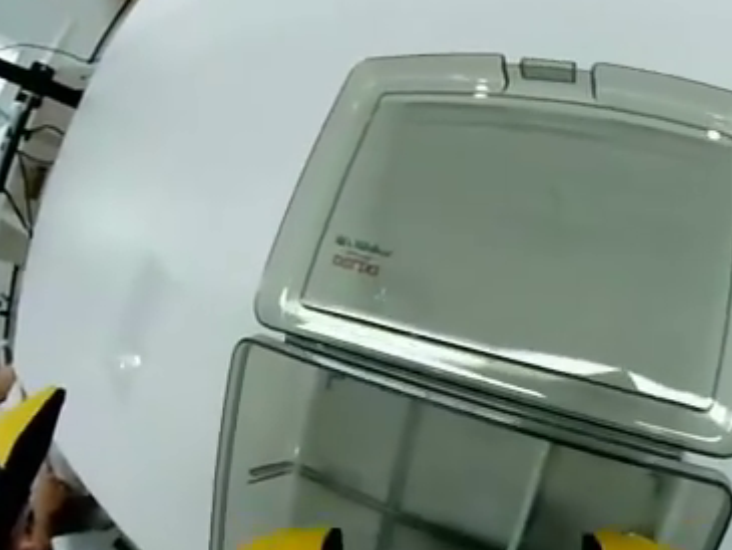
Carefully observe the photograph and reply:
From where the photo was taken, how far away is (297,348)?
0.136 metres

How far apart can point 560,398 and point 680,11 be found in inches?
7.53

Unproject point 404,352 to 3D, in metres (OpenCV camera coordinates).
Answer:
(0.011, 0.023, 0.124)

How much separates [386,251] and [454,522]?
0.334 feet

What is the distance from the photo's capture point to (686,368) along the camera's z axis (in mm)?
87

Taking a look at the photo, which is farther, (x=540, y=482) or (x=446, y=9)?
(x=446, y=9)

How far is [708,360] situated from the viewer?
0.085 m

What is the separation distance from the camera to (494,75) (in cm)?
13.8

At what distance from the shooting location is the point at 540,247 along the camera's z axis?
0.119 metres

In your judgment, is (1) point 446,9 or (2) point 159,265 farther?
(2) point 159,265

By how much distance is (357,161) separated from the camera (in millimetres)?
160

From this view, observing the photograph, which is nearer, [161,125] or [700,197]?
[700,197]

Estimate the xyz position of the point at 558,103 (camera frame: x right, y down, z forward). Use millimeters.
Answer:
(61, -61, 126)

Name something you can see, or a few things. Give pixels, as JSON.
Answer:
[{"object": "clear divider", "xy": [512, 530]}]

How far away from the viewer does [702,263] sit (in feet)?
0.305

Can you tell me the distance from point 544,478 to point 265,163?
204 millimetres

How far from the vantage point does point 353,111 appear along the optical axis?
0.539 feet
